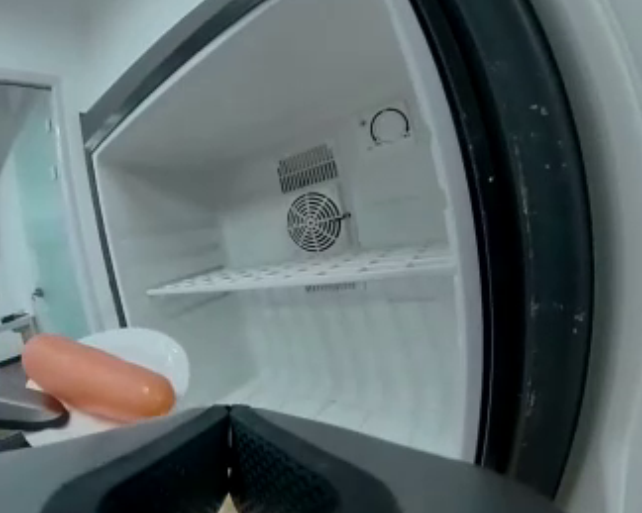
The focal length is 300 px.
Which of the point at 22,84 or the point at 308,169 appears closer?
the point at 308,169

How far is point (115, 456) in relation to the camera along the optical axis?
0.182 ft

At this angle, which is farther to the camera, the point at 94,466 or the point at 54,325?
the point at 54,325

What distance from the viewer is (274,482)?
75 mm

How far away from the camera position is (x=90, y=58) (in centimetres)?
127.8

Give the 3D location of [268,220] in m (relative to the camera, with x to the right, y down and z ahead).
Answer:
(-0.072, -0.051, 0.415)

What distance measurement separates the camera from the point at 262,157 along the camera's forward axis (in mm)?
400

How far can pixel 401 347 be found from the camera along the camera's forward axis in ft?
1.254

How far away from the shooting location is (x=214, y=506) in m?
0.083

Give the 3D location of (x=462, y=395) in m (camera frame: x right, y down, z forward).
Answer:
(0.078, 0.071, 0.152)

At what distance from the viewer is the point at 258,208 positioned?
1.374ft

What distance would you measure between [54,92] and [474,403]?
212.1 centimetres

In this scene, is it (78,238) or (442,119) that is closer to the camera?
(442,119)

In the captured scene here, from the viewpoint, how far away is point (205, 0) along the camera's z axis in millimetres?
932

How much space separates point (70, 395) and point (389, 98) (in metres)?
0.400

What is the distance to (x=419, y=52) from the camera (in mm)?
132

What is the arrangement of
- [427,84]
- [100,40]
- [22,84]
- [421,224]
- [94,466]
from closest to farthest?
[94,466] < [427,84] < [421,224] < [22,84] < [100,40]

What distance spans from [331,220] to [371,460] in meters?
0.318

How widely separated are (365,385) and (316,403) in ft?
0.239

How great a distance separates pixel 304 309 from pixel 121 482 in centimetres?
38.6

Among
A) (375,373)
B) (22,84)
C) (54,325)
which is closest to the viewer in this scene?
(375,373)

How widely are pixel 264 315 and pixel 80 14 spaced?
2375mm

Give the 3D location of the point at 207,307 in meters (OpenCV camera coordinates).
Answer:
(-0.165, 0.077, 0.414)
